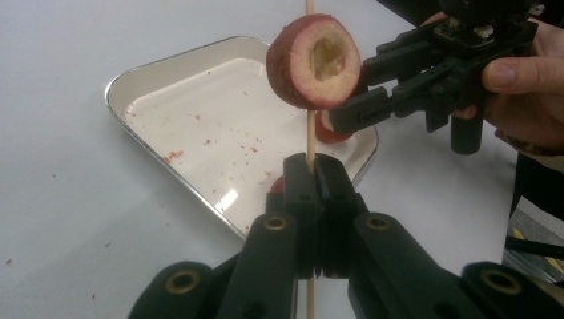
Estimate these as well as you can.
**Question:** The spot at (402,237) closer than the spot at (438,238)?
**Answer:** yep

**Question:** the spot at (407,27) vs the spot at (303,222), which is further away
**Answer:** the spot at (407,27)

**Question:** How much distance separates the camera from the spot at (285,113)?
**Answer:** 0.230 m

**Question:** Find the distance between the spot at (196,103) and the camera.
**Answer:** 0.205 m

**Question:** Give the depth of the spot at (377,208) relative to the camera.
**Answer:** 0.208 m

